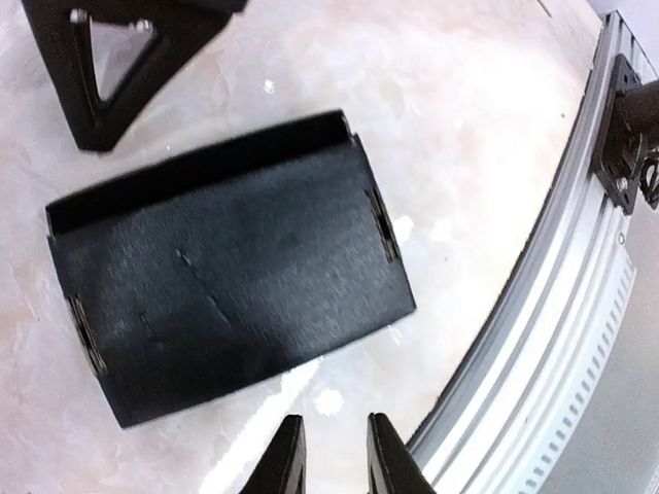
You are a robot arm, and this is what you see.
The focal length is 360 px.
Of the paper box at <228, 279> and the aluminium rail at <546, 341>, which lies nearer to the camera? The paper box
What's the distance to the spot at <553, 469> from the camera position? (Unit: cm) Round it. 21cm
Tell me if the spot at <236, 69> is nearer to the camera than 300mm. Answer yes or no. Yes
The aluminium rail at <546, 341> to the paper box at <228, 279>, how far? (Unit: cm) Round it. 21cm
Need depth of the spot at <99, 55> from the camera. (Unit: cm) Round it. 13cm
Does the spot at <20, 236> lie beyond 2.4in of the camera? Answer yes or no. Yes
